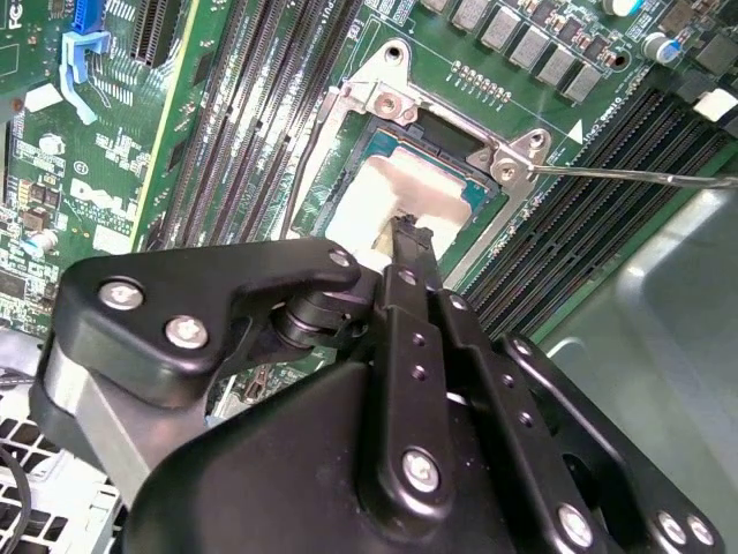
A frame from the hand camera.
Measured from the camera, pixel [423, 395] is 3.0 inches away.
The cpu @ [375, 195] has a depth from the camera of 6.2 inches.
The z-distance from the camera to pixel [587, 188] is 6.4 inches.
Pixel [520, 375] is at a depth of 4.0 inches.
